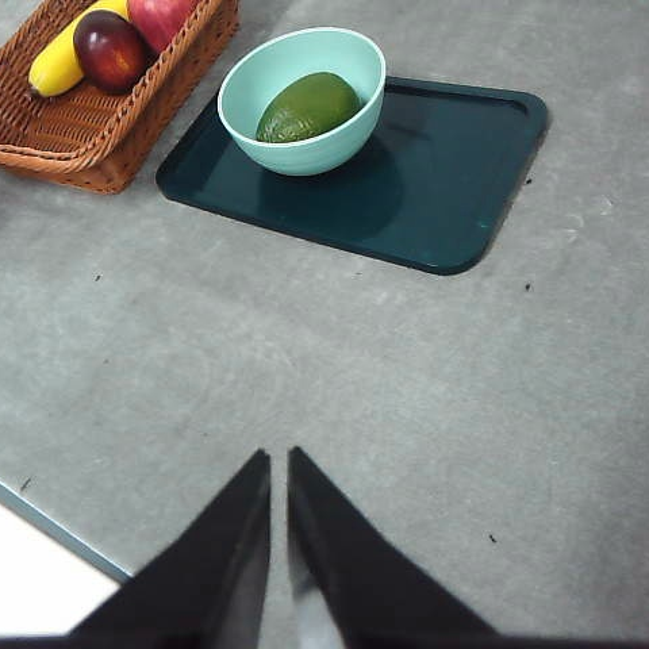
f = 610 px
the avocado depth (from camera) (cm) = 42.2
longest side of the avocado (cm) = 7.4
